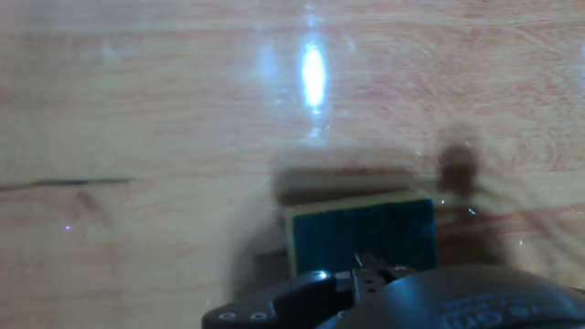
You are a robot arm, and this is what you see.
Measured from the camera, pixel (x=239, y=271) is 11.8 inches away.
The 3D distance between pixel (x=422, y=181) and pixel (x=166, y=58) comes to 7.8 inches.
Pixel (x=143, y=281) appears at a camera distance of 11.9 inches.
The camera's distance to pixel (x=166, y=58) comes out to 11.1 inches.
By my estimate, pixel (x=422, y=181) is 11.5 inches from the camera.
Pixel (x=158, y=15) lies at roughly 11.0 inches from the camera.
The depth at pixel (x=228, y=77) is 11.2 inches.
The direct distance between pixel (x=564, y=141) and pixel (x=158, y=15) works out to 11.5 inches.
